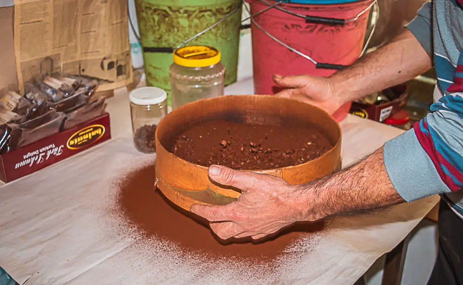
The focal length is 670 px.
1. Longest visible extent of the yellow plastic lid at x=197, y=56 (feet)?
0.3 ft
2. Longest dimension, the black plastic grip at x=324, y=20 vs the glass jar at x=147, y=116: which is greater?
the glass jar
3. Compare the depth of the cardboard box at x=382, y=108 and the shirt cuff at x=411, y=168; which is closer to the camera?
the shirt cuff
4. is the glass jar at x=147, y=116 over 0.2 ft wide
yep
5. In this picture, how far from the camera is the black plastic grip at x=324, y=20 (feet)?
4.6 ft
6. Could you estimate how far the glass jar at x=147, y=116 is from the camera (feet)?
4.8 ft
